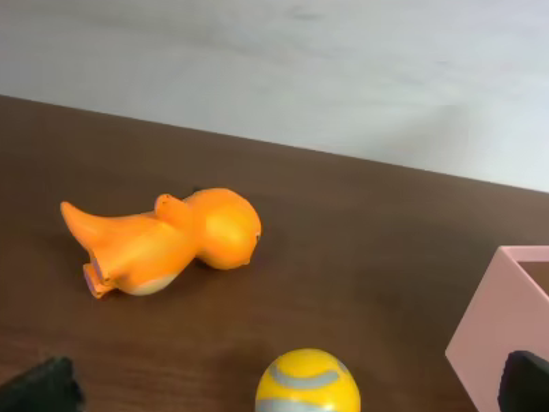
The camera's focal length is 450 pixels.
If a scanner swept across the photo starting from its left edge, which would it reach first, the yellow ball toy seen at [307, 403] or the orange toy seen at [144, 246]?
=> the orange toy
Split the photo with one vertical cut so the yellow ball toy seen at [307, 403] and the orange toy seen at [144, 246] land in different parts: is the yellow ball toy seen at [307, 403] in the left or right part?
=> right
